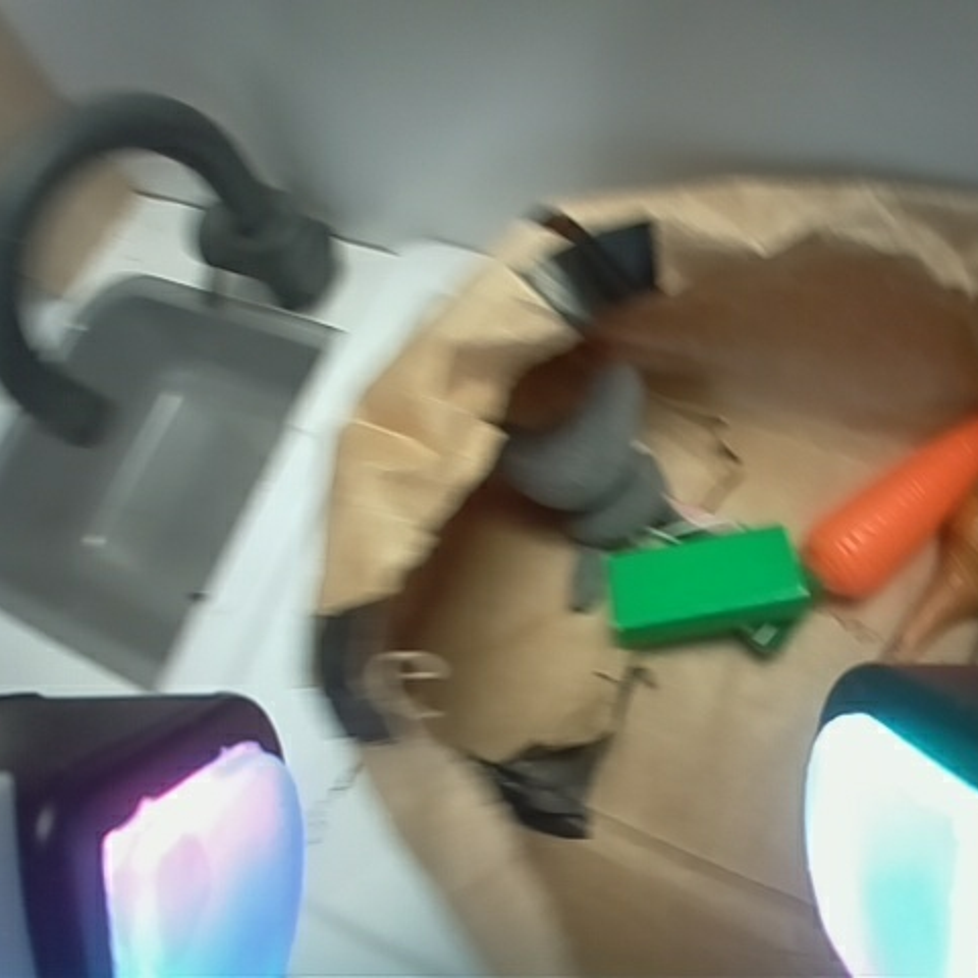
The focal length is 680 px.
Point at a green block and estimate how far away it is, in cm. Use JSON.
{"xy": [695, 589], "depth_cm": 21.3}
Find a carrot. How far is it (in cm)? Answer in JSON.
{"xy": [881, 528], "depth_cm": 21.3}
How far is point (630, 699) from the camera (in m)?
0.23
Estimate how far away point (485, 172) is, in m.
0.26
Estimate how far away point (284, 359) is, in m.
0.34
